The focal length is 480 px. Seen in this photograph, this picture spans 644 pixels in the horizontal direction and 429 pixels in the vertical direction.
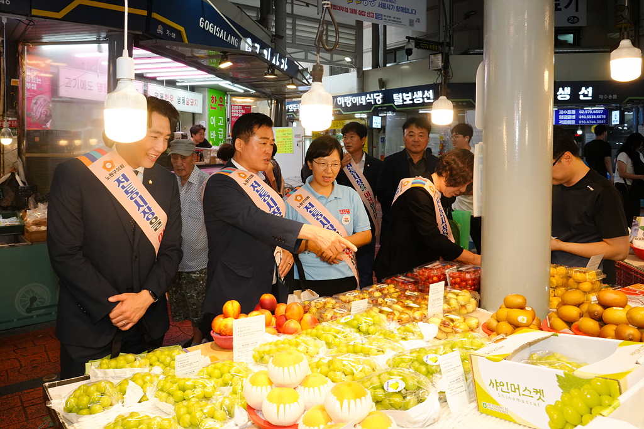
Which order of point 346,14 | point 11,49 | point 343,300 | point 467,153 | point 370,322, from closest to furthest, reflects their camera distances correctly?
point 370,322
point 343,300
point 467,153
point 346,14
point 11,49

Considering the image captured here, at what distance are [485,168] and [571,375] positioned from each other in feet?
4.34

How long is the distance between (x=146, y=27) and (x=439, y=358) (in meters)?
4.33

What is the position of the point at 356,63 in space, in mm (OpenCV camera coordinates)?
(1050, -4539, 14508)

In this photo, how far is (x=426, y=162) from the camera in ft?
16.8

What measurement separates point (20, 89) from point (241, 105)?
5147 mm

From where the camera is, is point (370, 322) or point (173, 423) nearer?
point (173, 423)

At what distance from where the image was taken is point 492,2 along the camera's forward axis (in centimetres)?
235

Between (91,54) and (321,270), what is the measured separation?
3.92m

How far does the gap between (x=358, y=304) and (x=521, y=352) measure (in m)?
0.79

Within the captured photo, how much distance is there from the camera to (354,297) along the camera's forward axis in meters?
2.46

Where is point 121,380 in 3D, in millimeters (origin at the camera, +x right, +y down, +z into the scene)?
(-697, 578, 1679)

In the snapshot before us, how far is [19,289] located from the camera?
4.79m

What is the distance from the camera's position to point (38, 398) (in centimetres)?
353

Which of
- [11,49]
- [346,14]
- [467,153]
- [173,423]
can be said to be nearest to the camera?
[173,423]

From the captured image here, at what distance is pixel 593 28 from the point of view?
1191cm

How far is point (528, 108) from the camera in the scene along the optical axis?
2.26 metres

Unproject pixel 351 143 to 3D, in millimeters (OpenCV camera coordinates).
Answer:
(312, -758, 5148)

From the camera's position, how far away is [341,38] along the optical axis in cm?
1636

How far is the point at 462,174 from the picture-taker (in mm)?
3092

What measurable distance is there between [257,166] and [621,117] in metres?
11.6

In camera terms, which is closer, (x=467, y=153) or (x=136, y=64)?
(x=467, y=153)

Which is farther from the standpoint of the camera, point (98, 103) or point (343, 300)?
point (98, 103)
